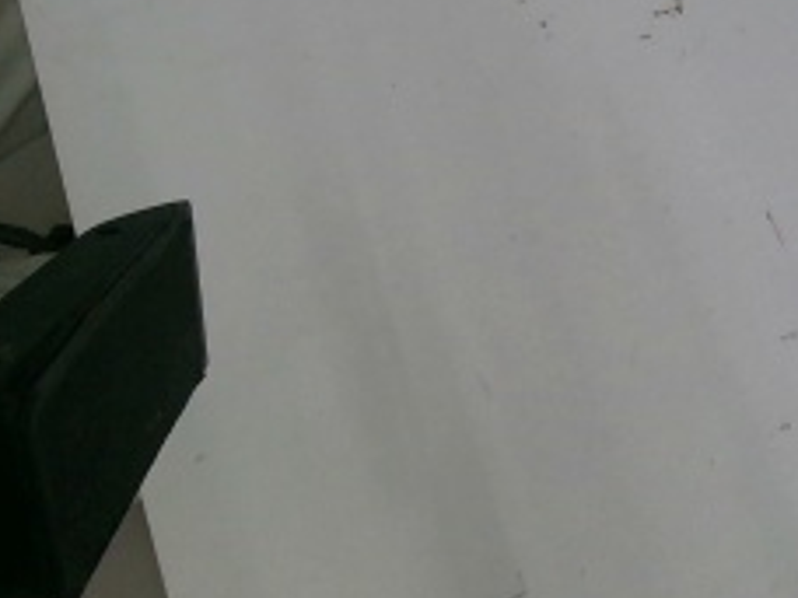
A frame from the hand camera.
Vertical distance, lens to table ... 26 cm.
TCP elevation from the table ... 15 cm.
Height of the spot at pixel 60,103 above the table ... 0 cm.
